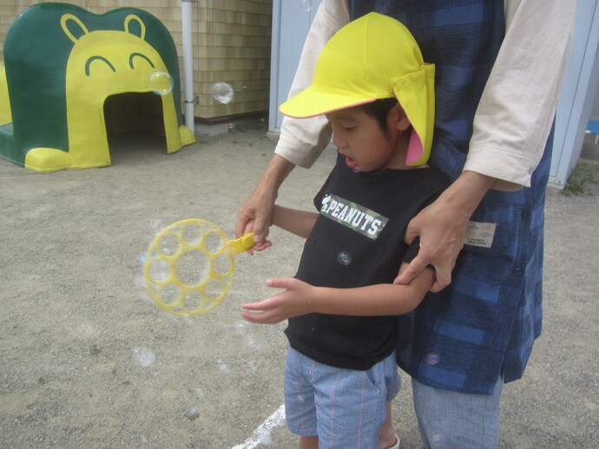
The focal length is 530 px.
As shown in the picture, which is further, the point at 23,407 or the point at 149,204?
the point at 149,204

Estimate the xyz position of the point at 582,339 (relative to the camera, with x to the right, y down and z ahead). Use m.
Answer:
(1.45, 0.59, 2.72)

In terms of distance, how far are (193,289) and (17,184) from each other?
410cm

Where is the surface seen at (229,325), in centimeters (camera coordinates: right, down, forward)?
(-36, 52, 271)

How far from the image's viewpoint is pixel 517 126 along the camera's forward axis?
1.06m

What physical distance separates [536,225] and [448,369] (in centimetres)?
42

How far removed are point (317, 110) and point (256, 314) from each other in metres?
0.46

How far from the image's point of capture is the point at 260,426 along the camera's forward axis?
6.70 ft

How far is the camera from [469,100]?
1229 mm

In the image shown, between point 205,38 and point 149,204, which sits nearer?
point 149,204

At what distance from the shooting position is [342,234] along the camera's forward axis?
4.46ft

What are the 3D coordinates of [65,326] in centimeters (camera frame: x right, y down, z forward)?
(-116, 51, 265)

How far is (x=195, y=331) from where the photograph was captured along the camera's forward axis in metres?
2.65

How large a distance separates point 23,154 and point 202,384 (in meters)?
4.11

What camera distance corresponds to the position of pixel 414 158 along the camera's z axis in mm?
1220

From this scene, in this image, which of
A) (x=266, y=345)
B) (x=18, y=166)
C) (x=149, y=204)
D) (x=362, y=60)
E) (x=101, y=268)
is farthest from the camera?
(x=18, y=166)

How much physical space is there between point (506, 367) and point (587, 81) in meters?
4.52

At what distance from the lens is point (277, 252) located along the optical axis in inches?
141

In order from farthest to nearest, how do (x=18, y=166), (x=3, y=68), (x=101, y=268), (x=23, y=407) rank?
(x=3, y=68), (x=18, y=166), (x=101, y=268), (x=23, y=407)

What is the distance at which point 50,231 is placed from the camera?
3807 mm

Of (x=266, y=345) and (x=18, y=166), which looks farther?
(x=18, y=166)

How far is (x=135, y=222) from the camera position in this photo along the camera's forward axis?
4.02m

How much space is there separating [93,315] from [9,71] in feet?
11.2
